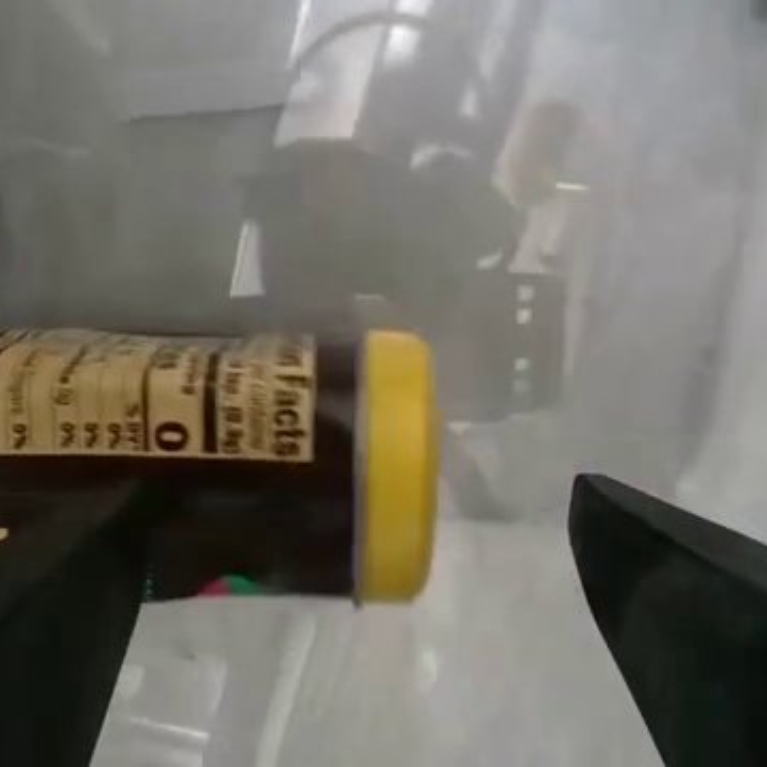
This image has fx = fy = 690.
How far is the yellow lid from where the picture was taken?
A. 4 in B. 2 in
A.
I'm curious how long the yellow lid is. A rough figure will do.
2 in
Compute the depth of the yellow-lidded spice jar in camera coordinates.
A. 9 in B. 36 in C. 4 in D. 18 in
C.
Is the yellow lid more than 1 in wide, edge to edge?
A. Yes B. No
B.
